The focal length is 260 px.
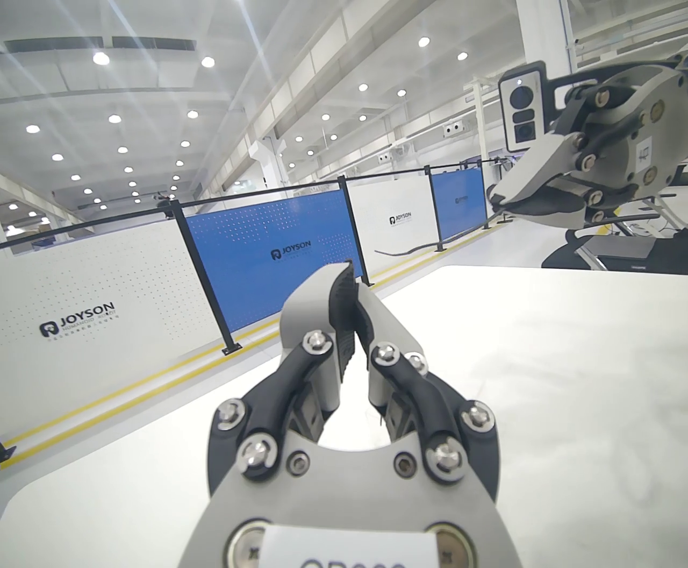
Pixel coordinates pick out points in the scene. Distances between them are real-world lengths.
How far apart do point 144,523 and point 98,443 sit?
5.695 feet

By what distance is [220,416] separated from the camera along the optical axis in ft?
0.23

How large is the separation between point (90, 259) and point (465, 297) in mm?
2045

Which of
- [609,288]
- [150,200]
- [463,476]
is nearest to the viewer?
[463,476]

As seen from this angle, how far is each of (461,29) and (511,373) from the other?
608.8cm

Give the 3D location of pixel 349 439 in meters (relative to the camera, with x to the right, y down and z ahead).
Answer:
(0.000, 0.172, 0.280)

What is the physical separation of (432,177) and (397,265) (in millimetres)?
1207

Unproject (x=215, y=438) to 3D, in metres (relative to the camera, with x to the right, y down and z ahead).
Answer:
(-0.036, 0.042, 0.067)

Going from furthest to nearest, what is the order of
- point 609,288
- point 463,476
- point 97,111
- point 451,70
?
point 451,70 > point 97,111 > point 609,288 > point 463,476

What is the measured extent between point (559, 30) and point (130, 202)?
9149 mm

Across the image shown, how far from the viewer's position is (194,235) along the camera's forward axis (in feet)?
6.03

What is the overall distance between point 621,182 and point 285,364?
0.24 metres

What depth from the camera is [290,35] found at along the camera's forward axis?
151.93 inches

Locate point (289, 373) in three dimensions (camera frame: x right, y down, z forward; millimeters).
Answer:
(-19, 29, 83)

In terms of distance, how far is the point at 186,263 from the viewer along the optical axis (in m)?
1.79

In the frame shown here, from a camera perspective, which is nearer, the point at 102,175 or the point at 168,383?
the point at 168,383

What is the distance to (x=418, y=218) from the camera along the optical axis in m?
3.16

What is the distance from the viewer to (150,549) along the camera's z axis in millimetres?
202

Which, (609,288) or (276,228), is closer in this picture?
(609,288)

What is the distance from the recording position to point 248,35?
11.787 ft

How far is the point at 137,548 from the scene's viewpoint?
20.4cm

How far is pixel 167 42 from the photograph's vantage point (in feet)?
10.48

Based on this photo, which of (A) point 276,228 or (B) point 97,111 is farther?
(B) point 97,111
